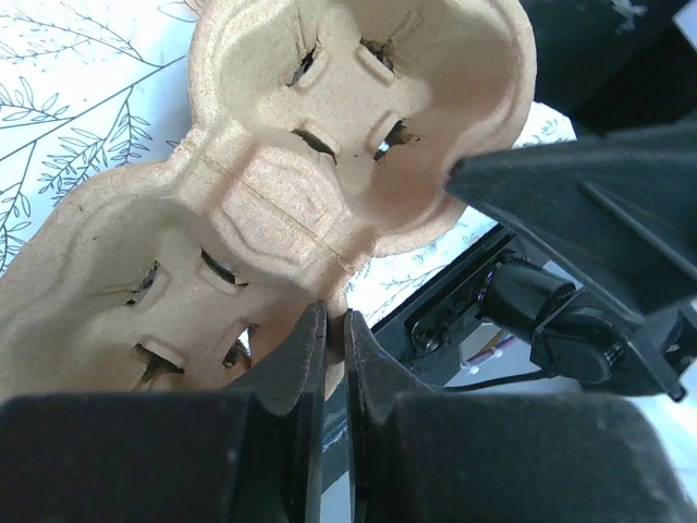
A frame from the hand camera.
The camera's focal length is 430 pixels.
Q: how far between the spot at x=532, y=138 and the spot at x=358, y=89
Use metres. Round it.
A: 0.23
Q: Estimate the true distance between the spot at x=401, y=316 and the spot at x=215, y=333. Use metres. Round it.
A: 0.20
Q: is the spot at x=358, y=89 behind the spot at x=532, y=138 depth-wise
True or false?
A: False
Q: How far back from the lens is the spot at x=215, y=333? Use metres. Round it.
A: 0.16
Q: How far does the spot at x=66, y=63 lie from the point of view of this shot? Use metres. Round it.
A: 0.15
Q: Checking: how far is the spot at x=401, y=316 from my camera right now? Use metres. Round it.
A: 0.33
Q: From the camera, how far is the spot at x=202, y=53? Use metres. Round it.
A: 0.12
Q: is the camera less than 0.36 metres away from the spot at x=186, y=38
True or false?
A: True
